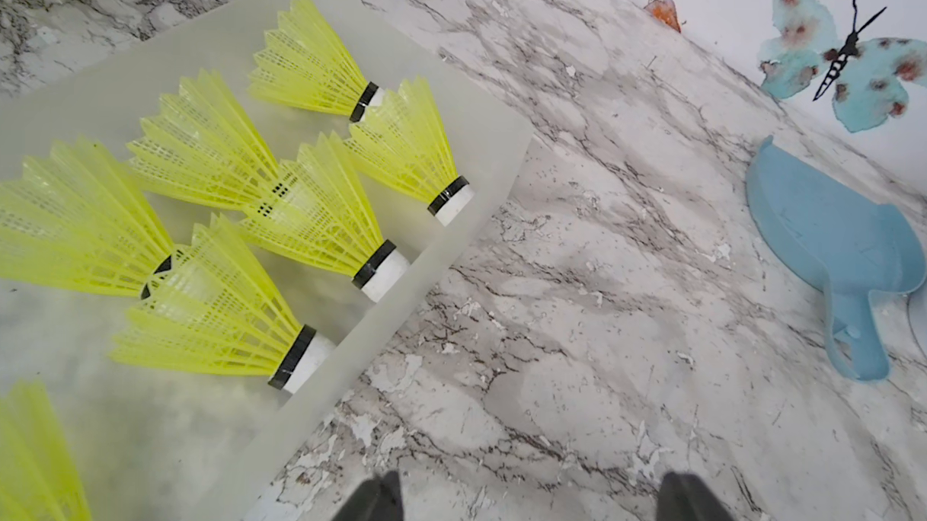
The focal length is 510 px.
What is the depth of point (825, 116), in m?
0.47
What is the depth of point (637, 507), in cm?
24.6
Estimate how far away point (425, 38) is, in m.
0.39
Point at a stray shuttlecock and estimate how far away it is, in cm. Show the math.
Pixel: (215, 321)
Endpoints: (156, 277), (297, 388)
Apparent size = sqrt((297 - 156)^2 + (388 - 277)^2) = 179 px
Actual size ≈ 6.5 cm
Depth = focal length * actual size / apparent size = 510 * 6.5 / 179 = 18.5 cm
